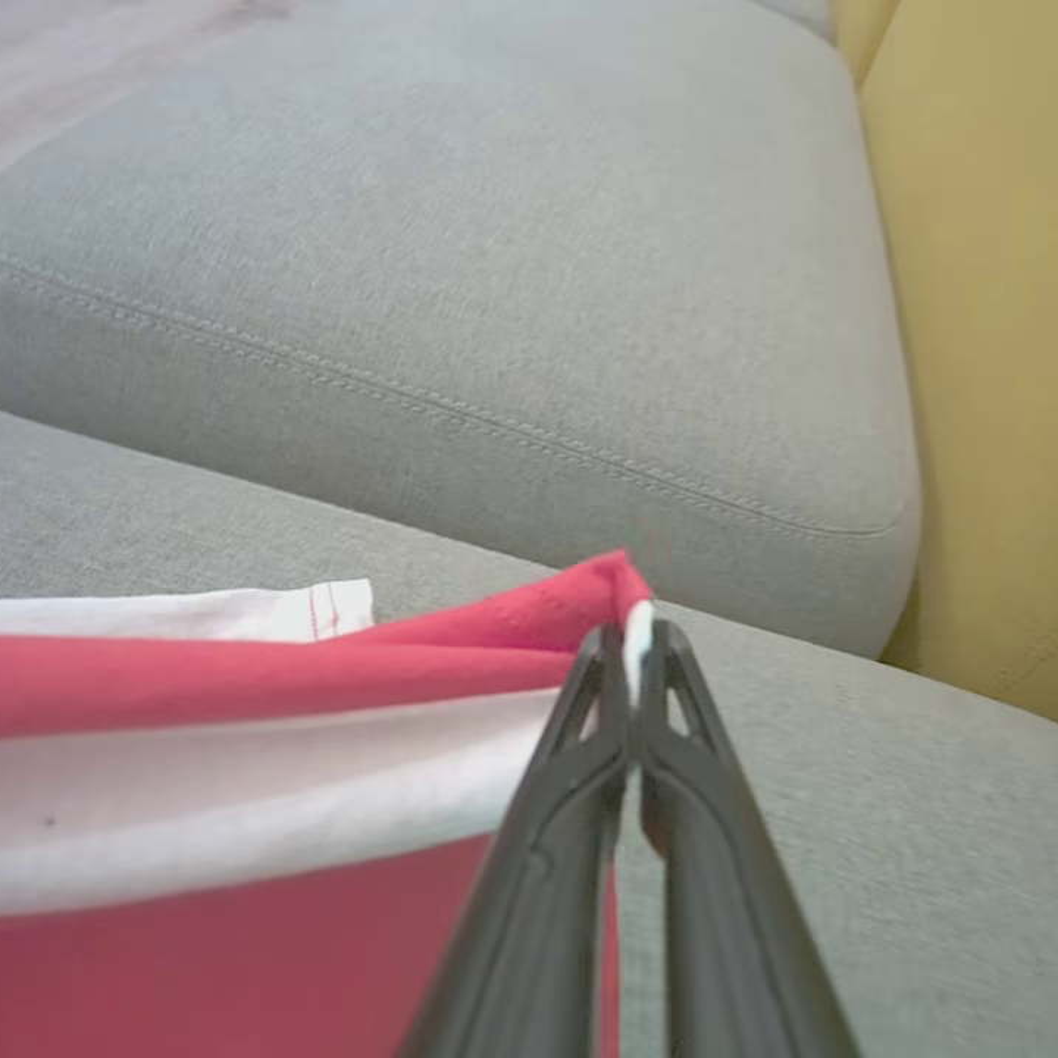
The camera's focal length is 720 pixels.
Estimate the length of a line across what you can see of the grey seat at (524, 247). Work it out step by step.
Real size ≈ 50.0 cm
Endpoints: (88, 123), (899, 354)
Apparent size = √((899 - 88)² + (354 - 123)²) = 843 px
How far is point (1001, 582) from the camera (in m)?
0.408
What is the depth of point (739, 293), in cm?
44.6
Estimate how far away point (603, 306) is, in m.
0.391
